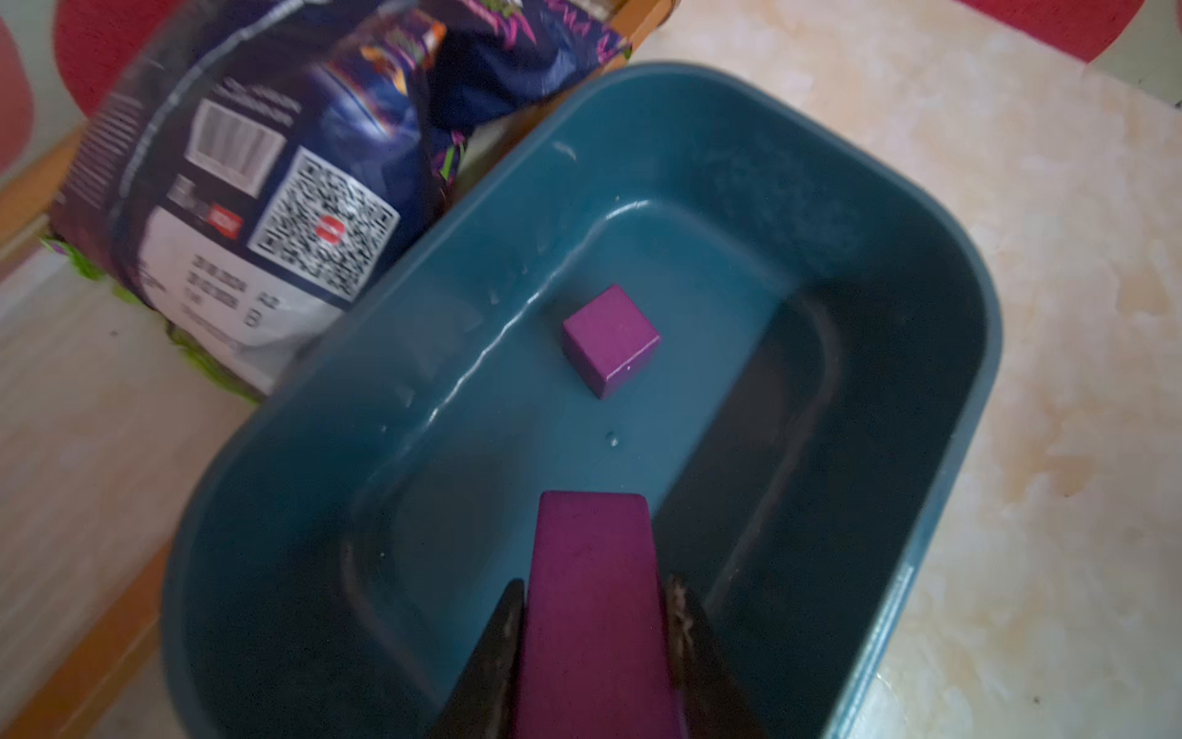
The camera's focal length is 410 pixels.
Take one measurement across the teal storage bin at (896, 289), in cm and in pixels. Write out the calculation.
True span ≈ 20.7 cm
Opposite edges: (269, 400), (987, 400)
Span in pixels = 987 - 269 = 718 px
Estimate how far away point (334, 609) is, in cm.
14.6
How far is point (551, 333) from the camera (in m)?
0.19
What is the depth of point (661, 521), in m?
0.17
